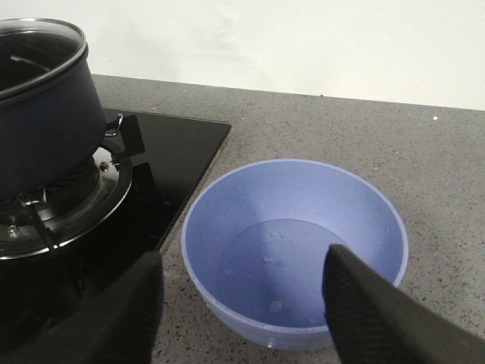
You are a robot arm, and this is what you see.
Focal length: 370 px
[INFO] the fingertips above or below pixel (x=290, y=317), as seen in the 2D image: Above
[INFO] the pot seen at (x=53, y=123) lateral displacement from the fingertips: Left by 143 millimeters
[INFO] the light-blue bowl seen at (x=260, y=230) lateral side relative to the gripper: Right
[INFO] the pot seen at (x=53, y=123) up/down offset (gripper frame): Up by 8 millimeters
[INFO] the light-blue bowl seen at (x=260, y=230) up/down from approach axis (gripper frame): Down by 87 millimeters
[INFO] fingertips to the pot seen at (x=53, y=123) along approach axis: 182 millimeters
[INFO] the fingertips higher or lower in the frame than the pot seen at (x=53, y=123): Lower
